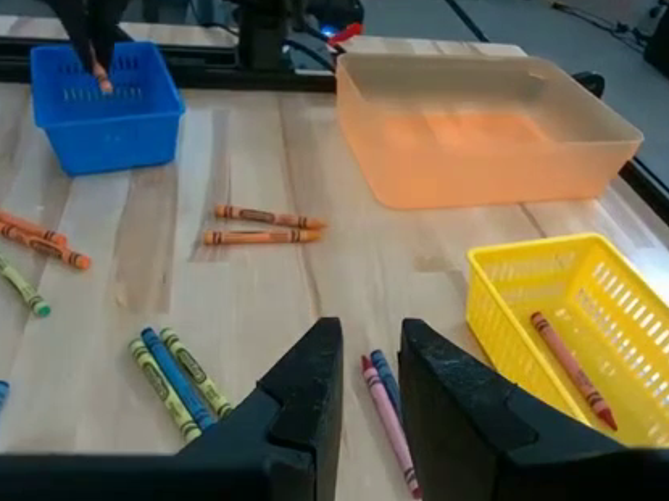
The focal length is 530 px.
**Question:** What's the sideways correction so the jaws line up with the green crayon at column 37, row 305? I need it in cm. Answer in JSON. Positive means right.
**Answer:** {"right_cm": -19.7}

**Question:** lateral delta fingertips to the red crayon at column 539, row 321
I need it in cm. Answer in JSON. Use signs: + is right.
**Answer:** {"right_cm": 13.7}

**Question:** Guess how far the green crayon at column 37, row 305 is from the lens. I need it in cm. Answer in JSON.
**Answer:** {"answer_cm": 33.4}

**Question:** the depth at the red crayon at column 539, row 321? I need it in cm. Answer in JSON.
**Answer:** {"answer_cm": 37.0}

